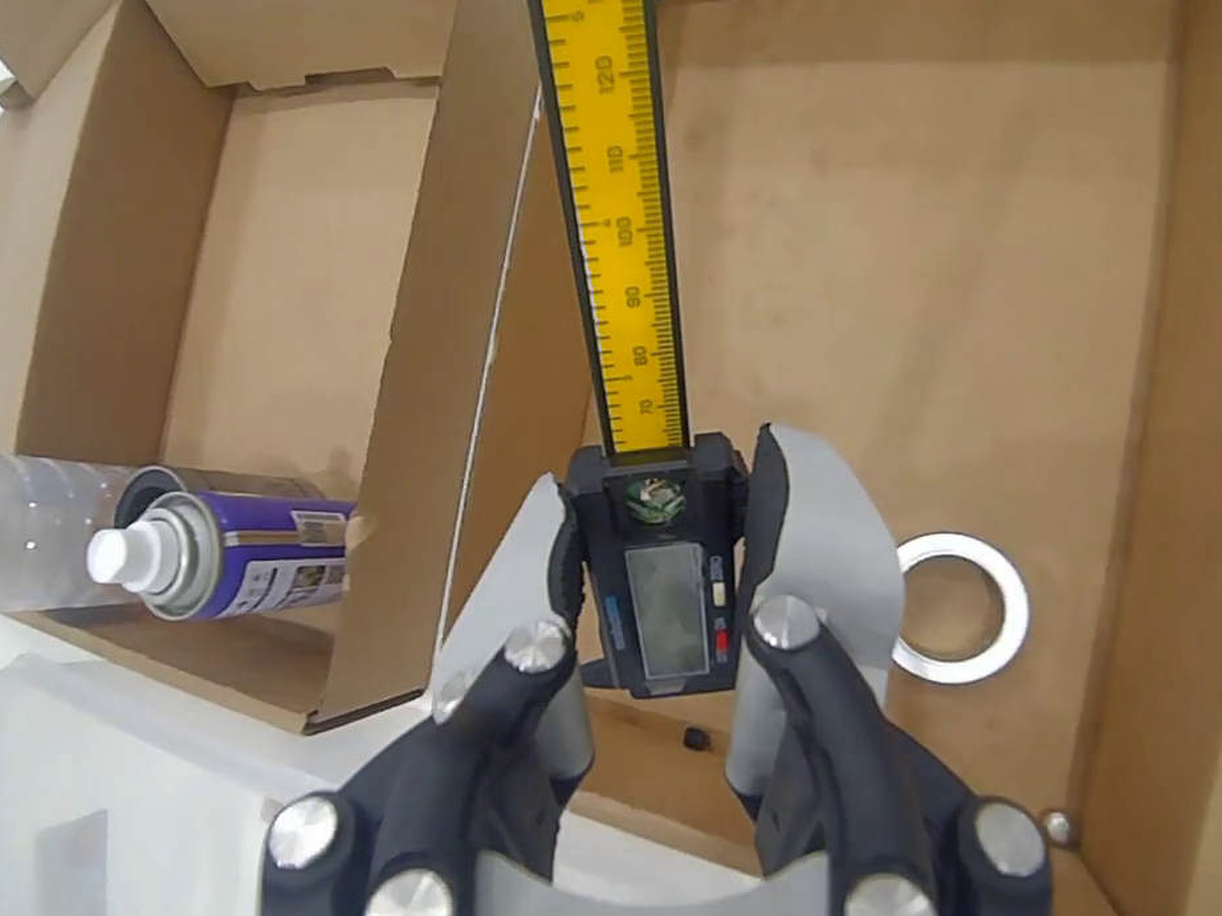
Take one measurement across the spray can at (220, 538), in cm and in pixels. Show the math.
Physical size ≈ 4.3 cm
Edge pixels: (220, 492), (220, 617)
Apparent size = 617 - 492 = 125 px
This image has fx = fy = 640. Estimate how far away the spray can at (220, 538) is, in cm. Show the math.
Distance from the camera = focal length × physical size / apparent size = 640 × 4.3 / 125 = 22.0 cm
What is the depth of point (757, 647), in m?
0.09
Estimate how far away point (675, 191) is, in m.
0.26
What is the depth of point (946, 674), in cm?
21.0
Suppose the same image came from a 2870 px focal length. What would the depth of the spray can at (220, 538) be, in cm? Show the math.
Distance from the camera = focal length × physical size / apparent size = 2870 × 4.3 / 125 = 98.7 cm
